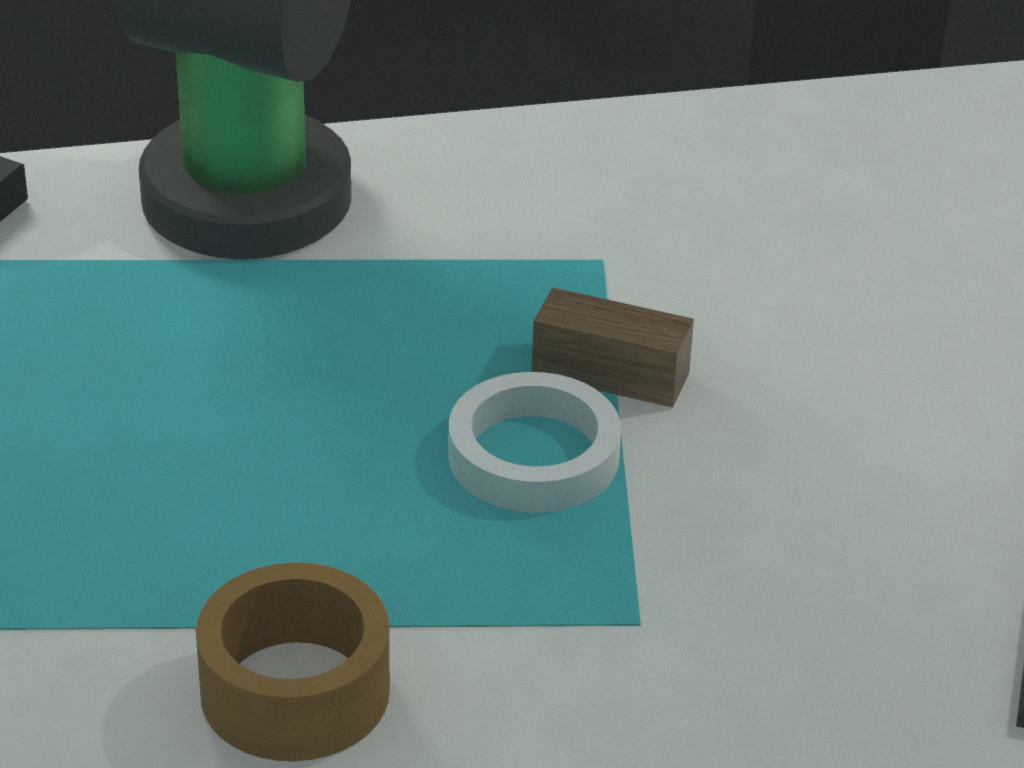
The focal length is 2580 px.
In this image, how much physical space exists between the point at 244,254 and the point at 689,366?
308 millimetres

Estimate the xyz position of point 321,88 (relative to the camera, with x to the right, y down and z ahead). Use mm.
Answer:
(-243, -377, 3300)

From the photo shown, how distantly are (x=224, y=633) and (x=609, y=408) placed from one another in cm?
30.1

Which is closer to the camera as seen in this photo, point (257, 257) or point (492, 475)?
point (492, 475)

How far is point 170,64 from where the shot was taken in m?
3.337

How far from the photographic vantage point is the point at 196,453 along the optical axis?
155.5cm

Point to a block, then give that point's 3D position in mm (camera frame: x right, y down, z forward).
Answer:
[613, 346], at (62, -23, 1586)

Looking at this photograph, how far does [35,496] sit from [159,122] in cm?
176.0

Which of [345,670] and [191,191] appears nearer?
[345,670]

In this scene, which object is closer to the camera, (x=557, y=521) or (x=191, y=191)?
(x=557, y=521)

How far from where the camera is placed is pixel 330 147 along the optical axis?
1755mm

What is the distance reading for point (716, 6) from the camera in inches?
137.17

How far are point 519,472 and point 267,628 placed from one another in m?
0.186

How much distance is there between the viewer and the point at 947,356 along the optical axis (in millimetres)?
1649

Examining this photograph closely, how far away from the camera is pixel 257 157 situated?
169.5 centimetres

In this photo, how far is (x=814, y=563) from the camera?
1.493m

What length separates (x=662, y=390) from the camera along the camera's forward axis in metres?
1.594

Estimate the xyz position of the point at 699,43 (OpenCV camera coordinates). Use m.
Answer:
(0.247, -0.449, 3.408)
